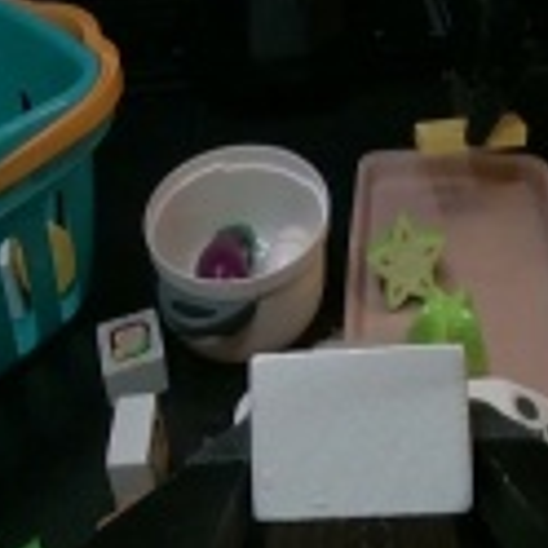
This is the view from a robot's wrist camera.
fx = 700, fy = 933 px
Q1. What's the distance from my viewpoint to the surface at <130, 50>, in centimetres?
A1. Maybe 77.0 centimetres.

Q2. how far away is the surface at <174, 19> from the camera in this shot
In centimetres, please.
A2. Looks like 78.3 centimetres.

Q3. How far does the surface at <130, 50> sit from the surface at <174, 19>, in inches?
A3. Around 2.2 inches.

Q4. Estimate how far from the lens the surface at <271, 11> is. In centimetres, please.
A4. 67.1 centimetres or so.

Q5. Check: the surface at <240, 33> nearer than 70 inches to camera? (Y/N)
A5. Y

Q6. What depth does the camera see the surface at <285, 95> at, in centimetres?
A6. The depth is 70.1 centimetres.

